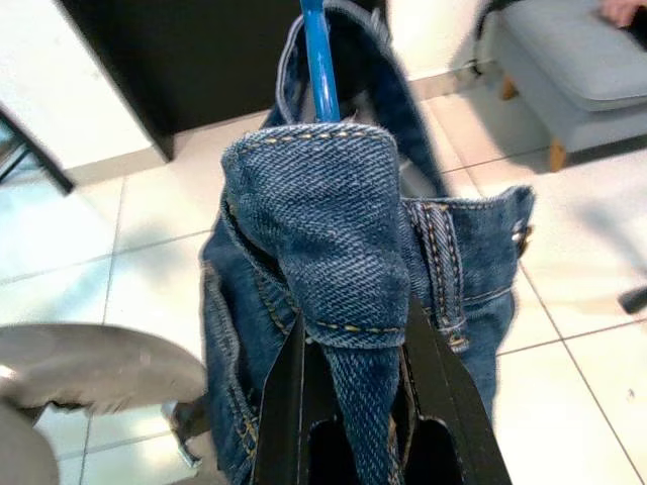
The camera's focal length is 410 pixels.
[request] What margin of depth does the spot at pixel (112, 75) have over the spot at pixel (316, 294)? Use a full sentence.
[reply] The depth of the spot at pixel (112, 75) exceeds that of the spot at pixel (316, 294) by 95 cm.
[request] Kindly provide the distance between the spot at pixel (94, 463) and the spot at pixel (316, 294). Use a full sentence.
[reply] In the real scene, the spot at pixel (94, 463) and the spot at pixel (316, 294) are separated by 102 cm, point to point.
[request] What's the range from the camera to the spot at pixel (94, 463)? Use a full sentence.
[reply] The distance from the camera to the spot at pixel (94, 463) comes out to 84 cm.
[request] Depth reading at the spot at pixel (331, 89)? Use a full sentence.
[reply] The camera sees the spot at pixel (331, 89) at a depth of 9 cm.
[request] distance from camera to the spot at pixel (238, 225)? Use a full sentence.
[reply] The range from the camera to the spot at pixel (238, 225) is 8 cm.
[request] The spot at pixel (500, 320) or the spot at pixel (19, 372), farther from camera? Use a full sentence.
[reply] Out of the spot at pixel (500, 320) and the spot at pixel (19, 372), the one further from the camera is the spot at pixel (19, 372).
